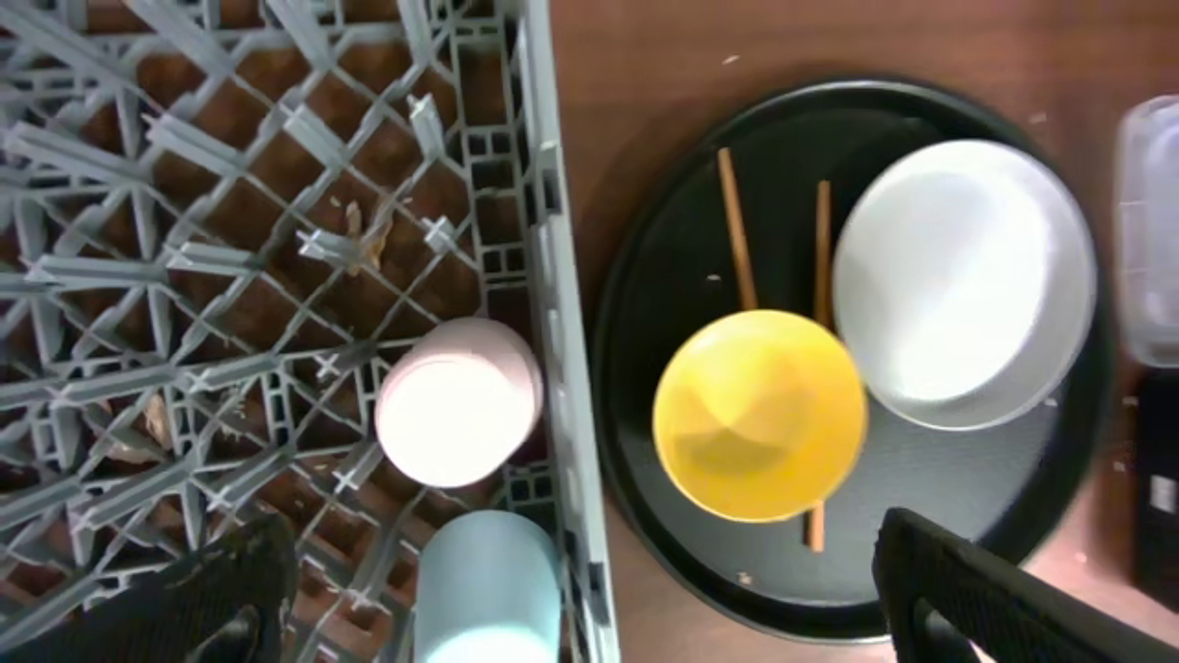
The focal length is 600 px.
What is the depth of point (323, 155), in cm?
30.3
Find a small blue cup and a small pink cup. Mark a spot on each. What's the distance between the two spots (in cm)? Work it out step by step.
Small blue cup: pixel (489, 581), depth ≈ 26.1 cm
Small pink cup: pixel (457, 402), depth ≈ 23.9 cm
Offset in the image plane ≈ 8.1 cm
Depth offset = 26.1 − 23.9 = 2.2 cm
Total distance = √(offset in the image plane² + depth offset²) = √(8.1² + 2.2²) = 8.4 cm
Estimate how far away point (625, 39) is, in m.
0.364
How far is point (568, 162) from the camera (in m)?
0.360
